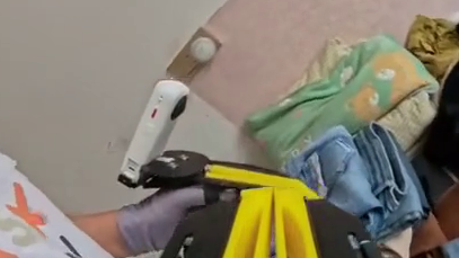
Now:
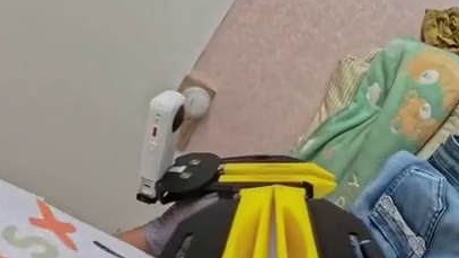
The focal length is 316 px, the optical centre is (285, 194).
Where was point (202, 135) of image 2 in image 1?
[204, 76]
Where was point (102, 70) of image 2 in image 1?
[134, 8]
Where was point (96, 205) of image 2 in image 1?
[107, 113]
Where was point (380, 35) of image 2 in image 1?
[370, 27]
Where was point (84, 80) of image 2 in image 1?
[118, 13]
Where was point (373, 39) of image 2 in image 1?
[363, 30]
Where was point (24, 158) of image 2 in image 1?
[56, 64]
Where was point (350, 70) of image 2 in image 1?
[333, 51]
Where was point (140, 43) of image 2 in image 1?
out of view
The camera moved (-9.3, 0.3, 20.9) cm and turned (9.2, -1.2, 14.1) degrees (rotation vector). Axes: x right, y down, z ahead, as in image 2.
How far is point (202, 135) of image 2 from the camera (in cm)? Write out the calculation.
Same point in image 1: (204, 76)
Lens distortion: too large to triangulate
Depth: about 79.6 cm
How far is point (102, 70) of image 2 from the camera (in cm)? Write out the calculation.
Same point in image 1: (134, 8)
Lens distortion: too large to triangulate
Depth: about 66.5 cm
